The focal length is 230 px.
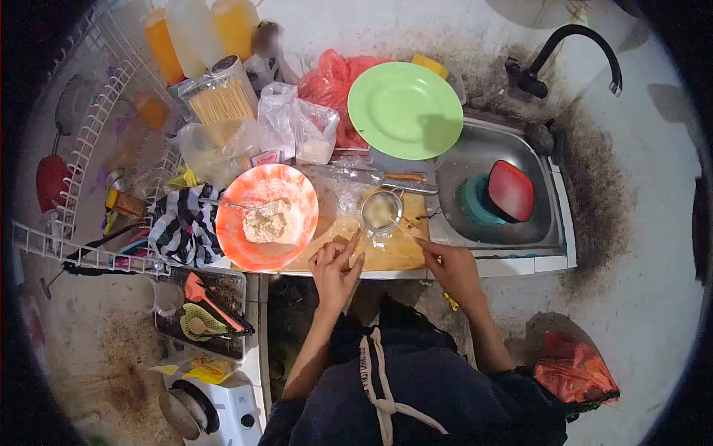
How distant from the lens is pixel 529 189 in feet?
1.678

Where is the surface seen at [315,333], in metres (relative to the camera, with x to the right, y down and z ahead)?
(-0.080, 0.179, 0.359)

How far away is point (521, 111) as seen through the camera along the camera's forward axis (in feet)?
1.656

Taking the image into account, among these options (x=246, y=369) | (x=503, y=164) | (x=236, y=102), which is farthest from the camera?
(x=246, y=369)

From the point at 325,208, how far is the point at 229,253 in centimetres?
19.6

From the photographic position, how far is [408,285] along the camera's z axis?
129.7cm

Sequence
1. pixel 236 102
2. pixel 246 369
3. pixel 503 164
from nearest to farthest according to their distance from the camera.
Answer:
pixel 236 102, pixel 503 164, pixel 246 369

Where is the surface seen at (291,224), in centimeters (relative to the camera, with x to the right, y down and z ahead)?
(-13.5, -0.9, 42.3)

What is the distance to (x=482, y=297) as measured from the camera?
0.313 metres

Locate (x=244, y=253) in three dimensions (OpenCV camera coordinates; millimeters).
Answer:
(-203, 42, 357)

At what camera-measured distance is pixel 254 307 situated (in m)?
0.635

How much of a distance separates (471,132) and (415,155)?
1.472 ft

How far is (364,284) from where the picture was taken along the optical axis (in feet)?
4.336

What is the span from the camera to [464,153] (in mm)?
655

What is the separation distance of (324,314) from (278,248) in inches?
5.66

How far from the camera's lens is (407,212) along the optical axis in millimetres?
442

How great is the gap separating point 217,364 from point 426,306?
1112 mm

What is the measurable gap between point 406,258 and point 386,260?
38mm

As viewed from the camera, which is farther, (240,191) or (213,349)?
(213,349)

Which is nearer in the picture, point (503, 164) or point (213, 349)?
point (503, 164)

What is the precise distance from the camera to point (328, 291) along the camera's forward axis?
370 mm

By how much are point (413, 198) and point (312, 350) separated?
1.120 ft
